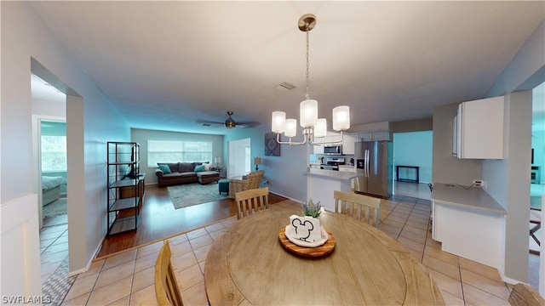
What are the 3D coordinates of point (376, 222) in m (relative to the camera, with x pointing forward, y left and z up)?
(1.57, -0.99, -0.66)

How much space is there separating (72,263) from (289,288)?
2.52 m

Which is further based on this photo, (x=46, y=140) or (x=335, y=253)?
(x=46, y=140)

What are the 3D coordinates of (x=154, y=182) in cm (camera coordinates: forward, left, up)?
(682, 483, -120)

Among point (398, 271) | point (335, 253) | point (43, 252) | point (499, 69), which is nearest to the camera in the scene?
point (398, 271)

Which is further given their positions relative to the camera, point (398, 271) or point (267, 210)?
point (267, 210)

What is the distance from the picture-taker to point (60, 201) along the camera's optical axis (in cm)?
396

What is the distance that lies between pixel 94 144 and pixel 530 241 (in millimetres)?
6201

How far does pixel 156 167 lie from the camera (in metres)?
6.82

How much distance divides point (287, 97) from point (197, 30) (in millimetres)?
1636

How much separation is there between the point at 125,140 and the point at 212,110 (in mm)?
3621

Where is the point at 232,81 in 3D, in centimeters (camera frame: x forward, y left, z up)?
(210, 51, 91)

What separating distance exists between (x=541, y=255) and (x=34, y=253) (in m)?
3.68

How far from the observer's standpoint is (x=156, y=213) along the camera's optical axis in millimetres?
3541

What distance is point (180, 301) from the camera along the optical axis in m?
0.88

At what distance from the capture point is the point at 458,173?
2949 mm

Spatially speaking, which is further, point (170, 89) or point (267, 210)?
point (170, 89)

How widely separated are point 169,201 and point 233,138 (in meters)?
3.65

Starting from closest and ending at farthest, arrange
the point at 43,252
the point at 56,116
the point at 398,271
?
1. the point at 398,271
2. the point at 43,252
3. the point at 56,116

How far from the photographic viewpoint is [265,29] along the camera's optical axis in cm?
123

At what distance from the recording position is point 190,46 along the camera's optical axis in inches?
56.0

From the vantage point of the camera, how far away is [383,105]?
3.11 meters

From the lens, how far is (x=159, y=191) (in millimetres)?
5488
